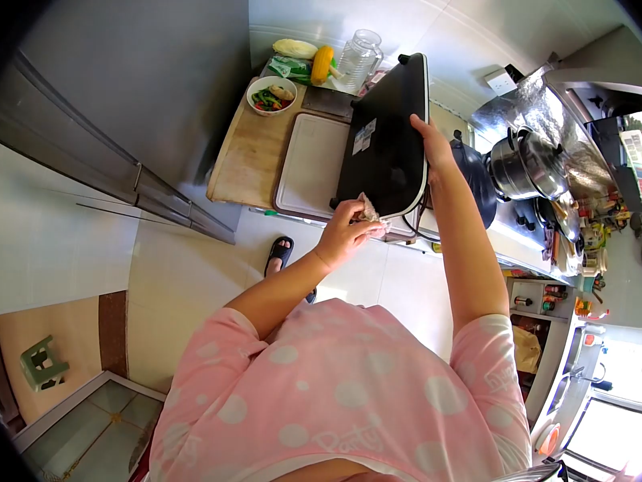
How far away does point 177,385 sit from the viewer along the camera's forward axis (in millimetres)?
220

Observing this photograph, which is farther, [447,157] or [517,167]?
[517,167]

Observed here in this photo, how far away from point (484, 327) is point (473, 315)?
32mm

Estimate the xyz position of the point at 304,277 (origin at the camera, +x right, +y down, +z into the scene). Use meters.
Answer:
(-0.030, 0.065, 0.441)

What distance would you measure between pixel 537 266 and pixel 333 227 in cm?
110.2

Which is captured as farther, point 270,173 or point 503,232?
point 503,232

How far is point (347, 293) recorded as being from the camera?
160.9 cm

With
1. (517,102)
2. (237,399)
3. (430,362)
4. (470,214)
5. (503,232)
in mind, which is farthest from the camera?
(503,232)

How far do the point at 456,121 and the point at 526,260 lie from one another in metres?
0.726

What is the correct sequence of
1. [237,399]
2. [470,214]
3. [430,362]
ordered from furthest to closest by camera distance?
1. [470,214]
2. [430,362]
3. [237,399]

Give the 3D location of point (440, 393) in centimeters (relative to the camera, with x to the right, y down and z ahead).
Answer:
(12.8, 16.6, 20.6)

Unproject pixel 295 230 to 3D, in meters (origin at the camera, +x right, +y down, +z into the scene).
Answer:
(-0.139, -0.059, 1.367)

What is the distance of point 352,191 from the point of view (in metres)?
0.508

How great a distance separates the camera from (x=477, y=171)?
2.193 feet

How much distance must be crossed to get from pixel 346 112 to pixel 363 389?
2.348 ft

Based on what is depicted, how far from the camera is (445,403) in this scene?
19.5 centimetres

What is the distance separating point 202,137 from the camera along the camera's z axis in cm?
61.5

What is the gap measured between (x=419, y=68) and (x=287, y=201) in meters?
0.433

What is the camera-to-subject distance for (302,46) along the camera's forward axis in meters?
0.591

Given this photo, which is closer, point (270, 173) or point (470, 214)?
point (470, 214)

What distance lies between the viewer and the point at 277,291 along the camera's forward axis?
1.370 feet

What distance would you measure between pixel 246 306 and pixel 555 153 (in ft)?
3.206

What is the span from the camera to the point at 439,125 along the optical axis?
30.67 inches
